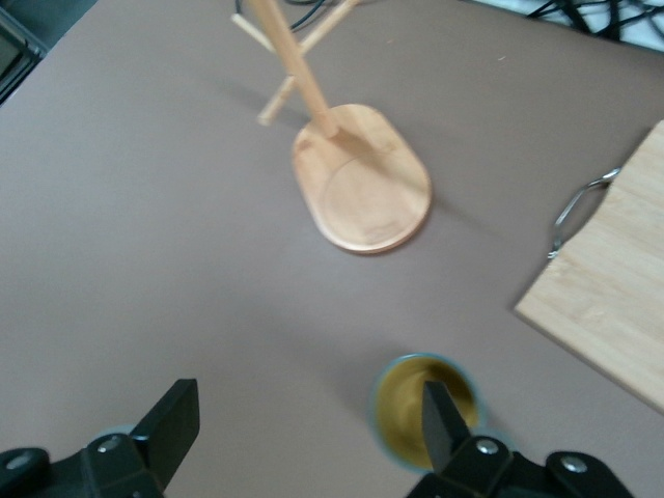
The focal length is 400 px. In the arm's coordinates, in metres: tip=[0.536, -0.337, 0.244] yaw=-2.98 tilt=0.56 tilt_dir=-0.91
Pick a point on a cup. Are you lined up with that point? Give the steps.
Cup: pixel (395, 399)
Where the gripper would land: (387, 412)
Error right in the image ≈ 0.006 m
Error up in the image ≈ 0.010 m
Image right, in the arm's axes = (cos(yaw), sin(yaw)) = (cos(-2.98), sin(-2.98)) = (-0.987, -0.161)
Image up, in the arm's axes = (-sin(yaw), cos(yaw)) = (0.161, -0.987)
Move = error right · image right + error up · image up = 0.006 · (-0.987, -0.161) + 0.010 · (0.161, -0.987) = (-0.004, -0.011) m
New position = tip + move = (0.536, -0.337) + (-0.004, -0.011) = (0.532, -0.348) m
Distance to move = √((-0.004)² + (-0.011)²) = 0.012 m
Lined up (within 0.02 m)? 0.012 < 0.02, so yes
